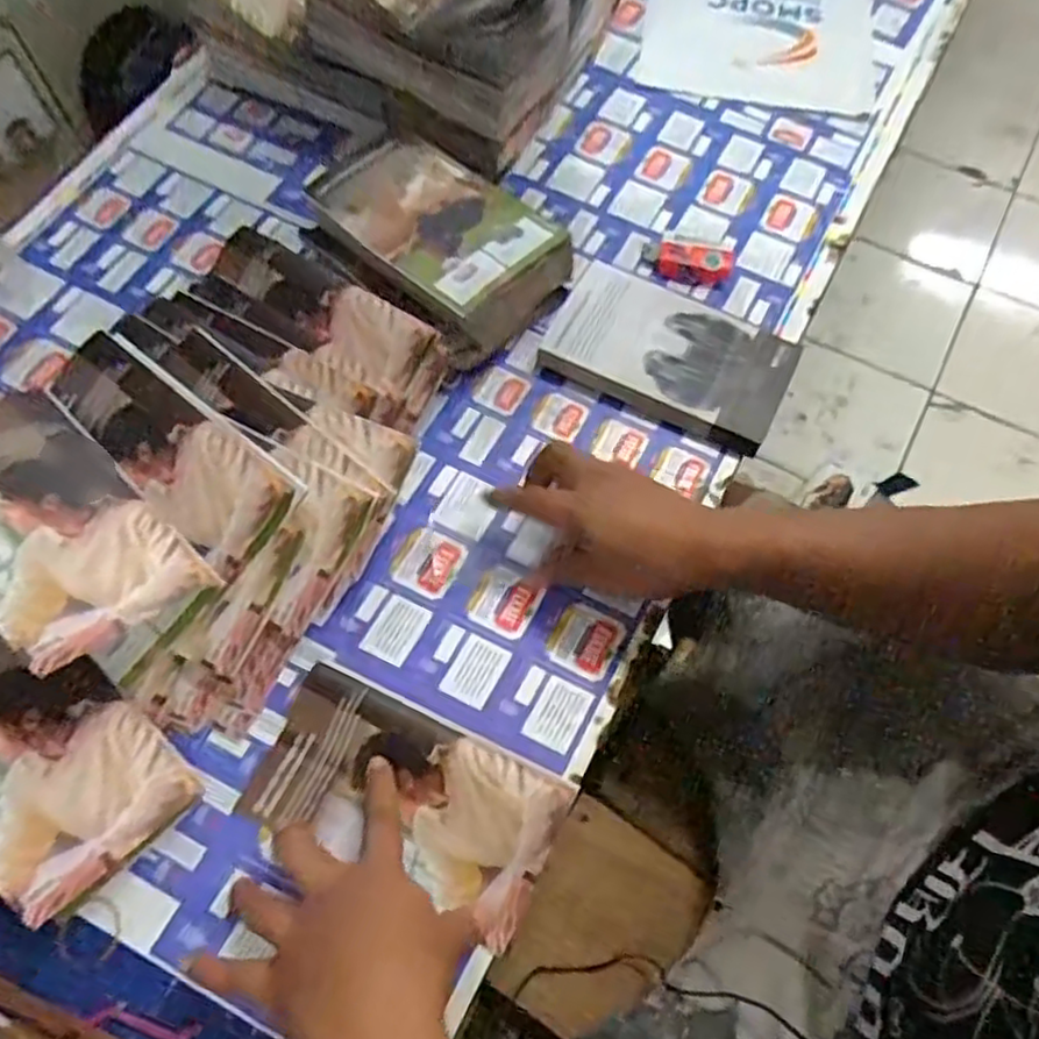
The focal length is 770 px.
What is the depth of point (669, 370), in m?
0.57
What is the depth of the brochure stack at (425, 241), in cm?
57.9
